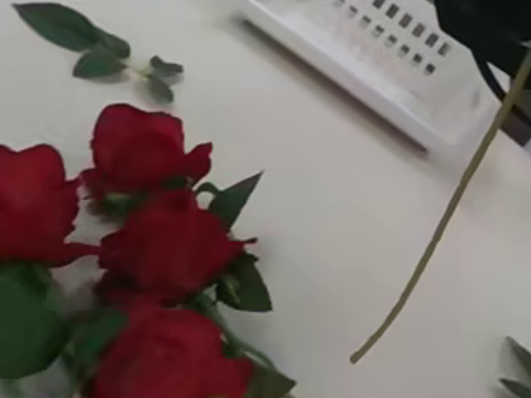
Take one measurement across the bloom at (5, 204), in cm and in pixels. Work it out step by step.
Real size ≈ 6.0 cm
Edge pixels: (5, 147), (5, 259)
Apparent size = 259 − 147 = 112 px
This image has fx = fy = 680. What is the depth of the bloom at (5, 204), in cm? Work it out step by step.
Depth = focal length × real size ÷ apparent size = 680 × 6.0 ÷ 112 = 36.4 cm
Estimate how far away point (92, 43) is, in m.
0.61
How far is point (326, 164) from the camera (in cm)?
69.6
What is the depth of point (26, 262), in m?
0.35
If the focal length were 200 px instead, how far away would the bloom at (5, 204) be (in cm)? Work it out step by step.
Depth = focal length × real size ÷ apparent size = 200 × 6.0 ÷ 112 = 10.7 cm
